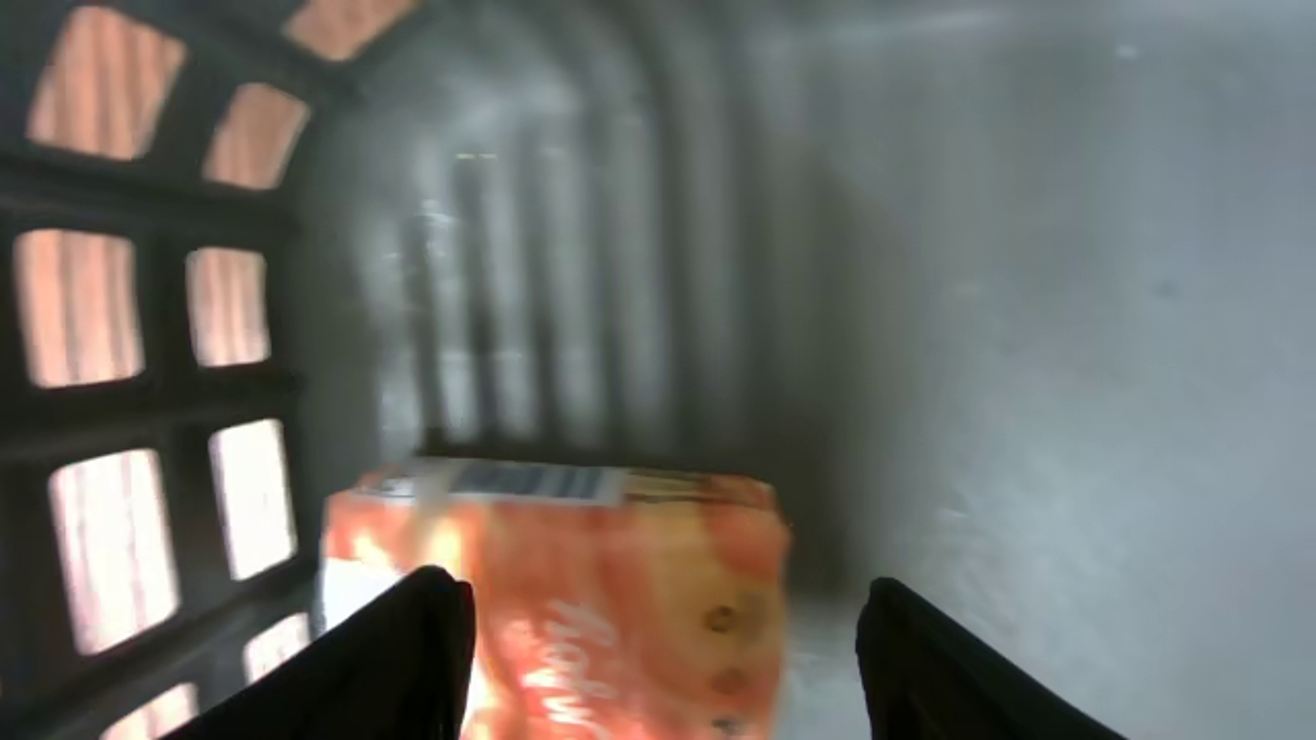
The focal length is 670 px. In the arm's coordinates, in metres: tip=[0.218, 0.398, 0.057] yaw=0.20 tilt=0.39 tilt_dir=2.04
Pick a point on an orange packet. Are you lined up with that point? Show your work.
Orange packet: at (597, 597)
Spot straight below the gripper: (658, 592)
Gap right in the picture ≈ -0.009 m
Gap up in the picture ≈ -0.001 m
Picture right, in the arm's axes = (cos(yaw), sin(yaw)) = (cos(0.20), sin(0.20)) = (0.980, 0.199)
Picture up, in the arm's axes = (-sin(yaw), cos(yaw)) = (-0.199, 0.980)
Move = gap right · picture right + gap up · picture up = -0.009 · (0.980, 0.199) + (-0.001) · (-0.199, 0.980) = (-0.009, -0.003) m
New position = tip + move = (0.218, 0.398) + (-0.009, -0.003) = (0.209, 0.395) m
Length of the move = √((-0.009)² + (-0.003)²) = 0.009 m
Lined up (within 0.02 m)? 0.009 < 0.02, so yes
